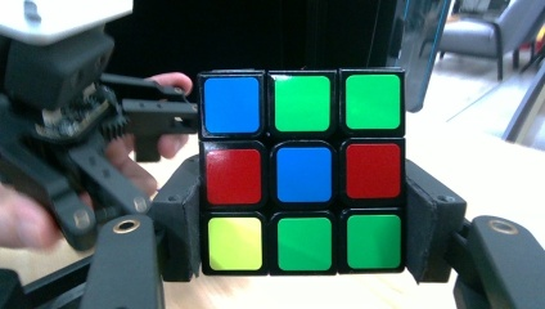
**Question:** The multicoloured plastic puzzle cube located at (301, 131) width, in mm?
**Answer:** I'd say 57 mm.

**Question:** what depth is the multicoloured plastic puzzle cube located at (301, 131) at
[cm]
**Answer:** Estimated at 7.8 cm.

